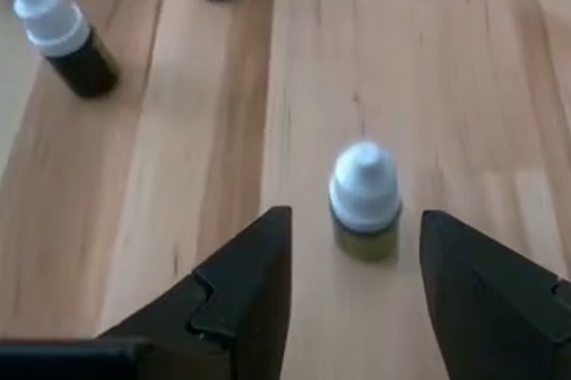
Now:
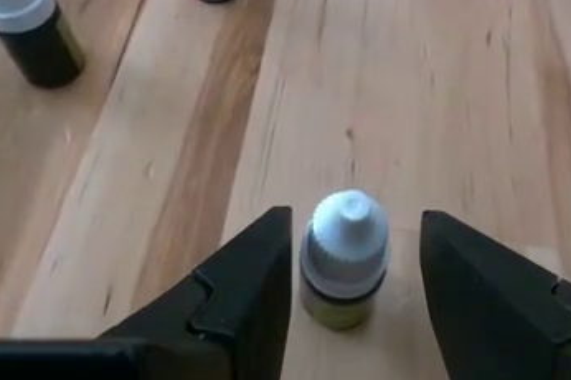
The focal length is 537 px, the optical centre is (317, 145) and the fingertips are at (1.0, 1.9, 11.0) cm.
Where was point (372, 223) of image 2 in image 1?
[384, 165]
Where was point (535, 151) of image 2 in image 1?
[518, 88]
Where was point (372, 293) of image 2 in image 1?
[392, 225]
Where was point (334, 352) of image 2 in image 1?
[363, 282]
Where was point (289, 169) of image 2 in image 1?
[308, 137]
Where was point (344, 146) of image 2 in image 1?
[352, 110]
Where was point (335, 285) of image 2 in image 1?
[360, 220]
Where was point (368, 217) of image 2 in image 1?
[380, 160]
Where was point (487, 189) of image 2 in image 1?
[479, 126]
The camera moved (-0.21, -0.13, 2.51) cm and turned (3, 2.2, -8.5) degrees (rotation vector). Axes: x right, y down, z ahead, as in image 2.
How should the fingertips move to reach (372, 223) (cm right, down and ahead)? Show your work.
Match in image 1: (384, 165)
Lens distortion: small
Without the rotation = (384, 165) rotated by (-3, -2.2, 8.5) degrees = (358, 201)
Shift in y = 201 - 223 = -22 px
Pixels from centre = 201 - 145 = 56 px
Depth = (focal length * move down - pixels from centre * move ahead) / shift = (537 * (-0.13) - 56 * 2.51) / (-22) = (-69.81 - 140.56) / (-22) = -210.37 / (-22) = 9.6 cm
Right of the camera = (x - centre x) * depth / focal length = (372 - 317) * 9.6 / 537 = 1.0 cm
Down from the camera = (y - centre y) * depth / focal length = (223 - 145) * 9.6 / 537 = 1.4 cm
From the fingertips = (right, down, depth) - fingertips = (1.0, 1.4, 9.6) - (1.0, 1.9, 11.0) = (0.0, -0.5, -1.4) cm
Between the fingers? yes
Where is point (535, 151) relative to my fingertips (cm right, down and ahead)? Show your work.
Match in image 1: (518, 88)
Lens distortion: small
Without the rotation = (518, 88) rotated by (-3, -2.2, 8.5) degrees = (498, 145)
Shift in x = 498 - 535 = -37 px
Pixels from centre = 498 - 317 = 181 px
Depth = (focal length * move right - pixels from centre * move ahead) / shift = (537 * (-0.21) - 181 * 2.51) / (-37) = (-112.77 - 454.31) / (-37) = -567.08 / (-37) = 15.3 cm
Right of the camera = (x - centre x) * depth / focal length = (535 - 317) * 15.3 / 537 = 6.2 cm
Down from the camera = (y - centre y) * depth / focal length = (151 - 145) * 15.3 / 537 = 0.2 cm
From the fingertips = (right, down, depth) - fingertips = (6.2, 0.2, 15.3) - (1.0, 1.9, 11.0) = (5.2, -1.7, 4.3) cm
Between the fingers? no
